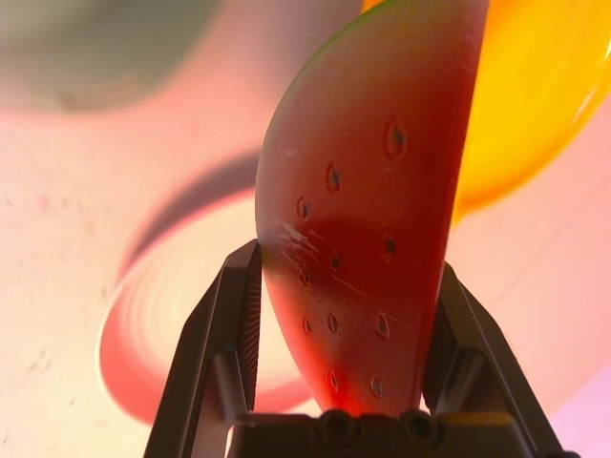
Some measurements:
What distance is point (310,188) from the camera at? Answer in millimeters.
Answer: That's 95 mm.
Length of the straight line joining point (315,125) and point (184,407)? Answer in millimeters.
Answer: Best guess: 65 mm.
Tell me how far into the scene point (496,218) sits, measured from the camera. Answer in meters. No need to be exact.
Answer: It's roughly 0.28 m from the lens.
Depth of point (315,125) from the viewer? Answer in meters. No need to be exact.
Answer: The depth is 0.09 m.
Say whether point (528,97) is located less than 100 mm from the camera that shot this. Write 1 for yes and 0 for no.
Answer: 0
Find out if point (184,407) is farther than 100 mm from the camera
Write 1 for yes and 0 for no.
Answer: 0
